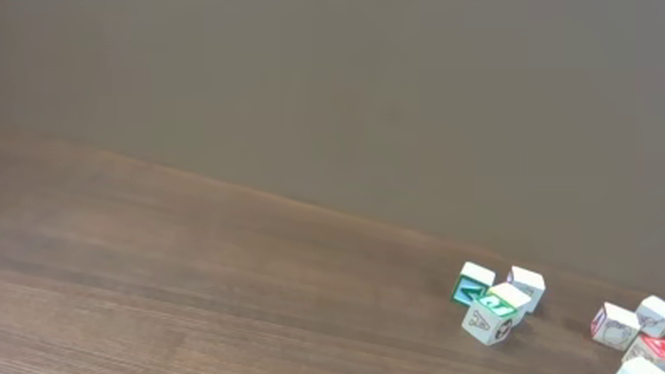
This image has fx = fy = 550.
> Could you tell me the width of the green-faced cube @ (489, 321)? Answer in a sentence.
The span of the green-faced cube @ (489, 321) from edge to edge is 3.5 centimeters.
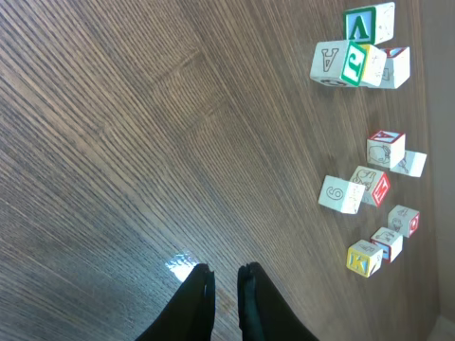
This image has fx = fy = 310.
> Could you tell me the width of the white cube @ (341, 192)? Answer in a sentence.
The span of the white cube @ (341, 192) from edge to edge is 3.7 centimeters.
